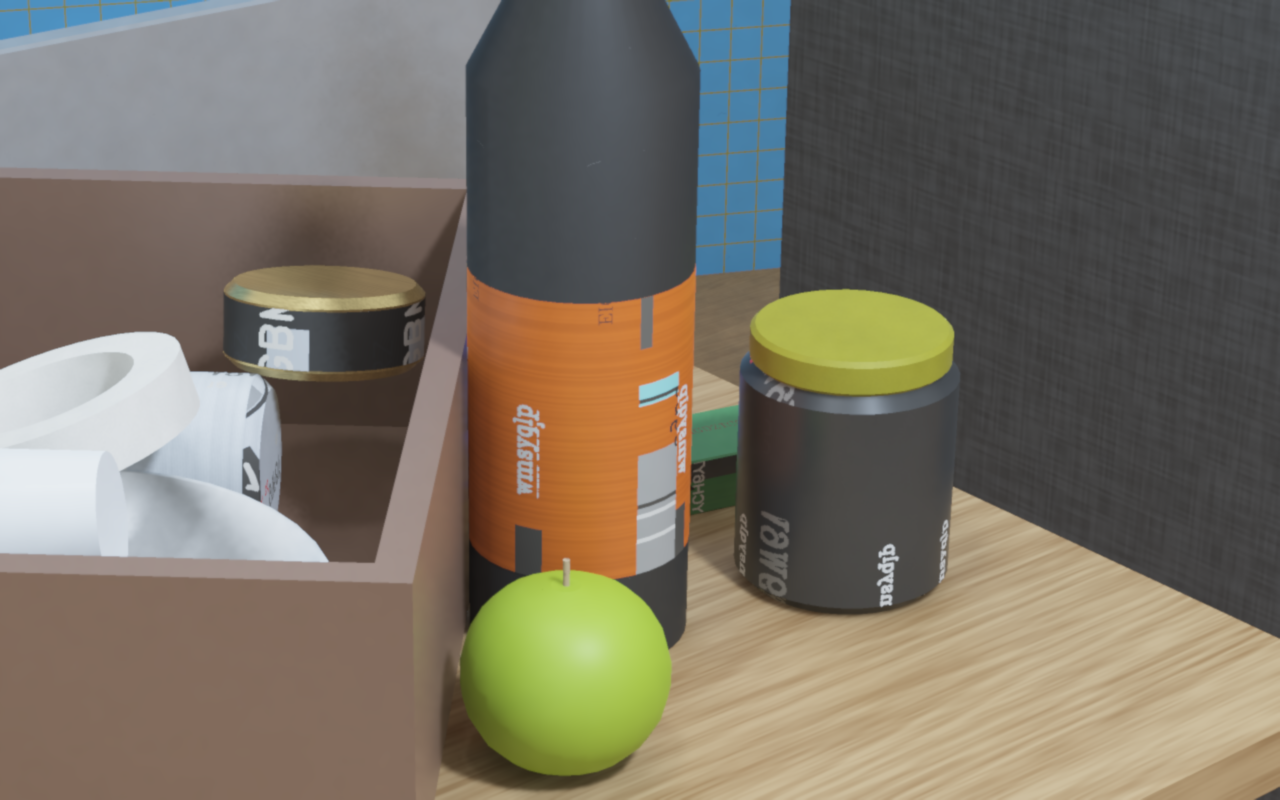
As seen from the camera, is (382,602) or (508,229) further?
(508,229)

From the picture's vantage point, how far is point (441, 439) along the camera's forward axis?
1.055 meters

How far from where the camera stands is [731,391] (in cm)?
140.4

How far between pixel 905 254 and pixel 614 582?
29.51 inches

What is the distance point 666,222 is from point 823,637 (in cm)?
19.5

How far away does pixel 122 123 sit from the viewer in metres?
3.205

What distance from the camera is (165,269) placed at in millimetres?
1324

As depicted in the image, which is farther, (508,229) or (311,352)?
(311,352)

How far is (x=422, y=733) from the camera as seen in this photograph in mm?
1000

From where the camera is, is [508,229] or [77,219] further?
[77,219]

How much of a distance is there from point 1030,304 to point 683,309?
0.637 m

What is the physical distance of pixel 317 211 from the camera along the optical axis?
4.300ft

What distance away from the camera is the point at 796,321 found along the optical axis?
1.187 meters

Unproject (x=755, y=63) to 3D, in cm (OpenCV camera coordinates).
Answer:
(15.0, -43.6, 378.7)

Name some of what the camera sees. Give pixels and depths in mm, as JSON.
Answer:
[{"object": "can", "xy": [324, 323], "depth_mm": 1201}]

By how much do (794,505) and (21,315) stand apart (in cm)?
38.8

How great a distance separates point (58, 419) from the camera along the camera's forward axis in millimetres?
1092

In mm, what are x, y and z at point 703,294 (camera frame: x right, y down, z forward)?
(83, -138, 3817)
